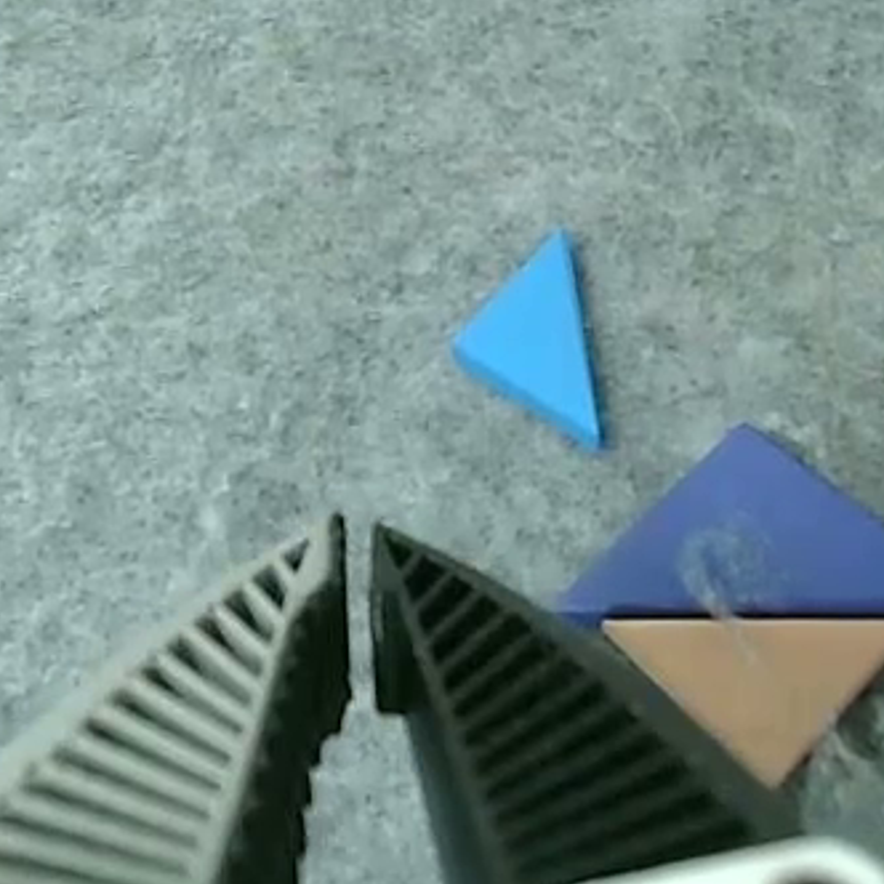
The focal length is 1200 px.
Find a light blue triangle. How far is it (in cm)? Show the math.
Pixel: (533, 347)
Opposite edges: (458, 359), (589, 337)
Span in pixels = √((589 - 458)² + (359 - 337)²) = 133 px
Real span ≈ 2.4 cm
Distance from the camera = focal length · real span / span in pixels = 1200 · 2.4 / 133 = 21.7 cm
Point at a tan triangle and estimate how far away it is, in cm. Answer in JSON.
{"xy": [768, 682], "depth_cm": 17.7}
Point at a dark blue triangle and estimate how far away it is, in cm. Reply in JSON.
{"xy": [773, 544], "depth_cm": 18.8}
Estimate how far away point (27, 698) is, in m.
0.205
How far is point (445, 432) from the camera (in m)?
0.214
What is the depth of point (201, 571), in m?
0.212
